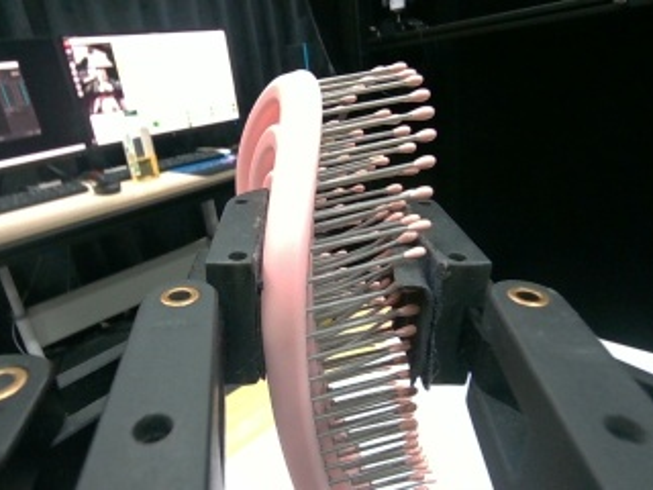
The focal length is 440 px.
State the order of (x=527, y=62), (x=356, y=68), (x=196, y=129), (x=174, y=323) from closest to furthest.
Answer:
1. (x=174, y=323)
2. (x=527, y=62)
3. (x=356, y=68)
4. (x=196, y=129)

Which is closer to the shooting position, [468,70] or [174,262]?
[468,70]

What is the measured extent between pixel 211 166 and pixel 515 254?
94.4 cm

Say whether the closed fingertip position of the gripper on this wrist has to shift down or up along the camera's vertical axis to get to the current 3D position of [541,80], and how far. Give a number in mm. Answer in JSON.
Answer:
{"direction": "up", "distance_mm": 399}

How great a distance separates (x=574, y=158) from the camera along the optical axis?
108.9cm

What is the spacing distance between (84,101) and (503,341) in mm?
1584

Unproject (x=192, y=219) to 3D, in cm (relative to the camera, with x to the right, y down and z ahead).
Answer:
(-57.8, -11.0, 187.1)

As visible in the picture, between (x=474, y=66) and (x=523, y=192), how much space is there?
1.181 feet

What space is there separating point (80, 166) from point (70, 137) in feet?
0.329

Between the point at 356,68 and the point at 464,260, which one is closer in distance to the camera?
the point at 464,260

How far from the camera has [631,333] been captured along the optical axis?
112.6cm

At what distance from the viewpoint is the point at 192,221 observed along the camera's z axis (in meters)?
1.872

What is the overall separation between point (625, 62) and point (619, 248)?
0.413 m

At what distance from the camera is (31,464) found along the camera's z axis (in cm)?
5.5

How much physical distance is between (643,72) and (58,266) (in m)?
1.818

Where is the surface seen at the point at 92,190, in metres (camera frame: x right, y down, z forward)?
(-0.703, -0.162, 1.280)

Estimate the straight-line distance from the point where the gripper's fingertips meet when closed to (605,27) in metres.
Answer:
1.126

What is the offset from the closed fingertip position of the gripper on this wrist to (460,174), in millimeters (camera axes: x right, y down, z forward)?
(387, -214, 1215)

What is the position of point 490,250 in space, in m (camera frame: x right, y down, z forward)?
(0.479, 0.015, 1.331)

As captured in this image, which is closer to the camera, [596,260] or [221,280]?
[221,280]

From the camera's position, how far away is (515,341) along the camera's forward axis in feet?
0.229

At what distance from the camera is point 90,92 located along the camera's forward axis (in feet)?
4.463

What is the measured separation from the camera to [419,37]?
1.236m

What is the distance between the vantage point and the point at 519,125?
3.803 feet

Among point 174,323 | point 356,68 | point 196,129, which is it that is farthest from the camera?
point 196,129

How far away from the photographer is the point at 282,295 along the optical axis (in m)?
0.083

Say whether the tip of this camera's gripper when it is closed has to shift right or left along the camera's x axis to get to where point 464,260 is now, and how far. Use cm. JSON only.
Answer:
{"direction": "right", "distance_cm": 2.4}
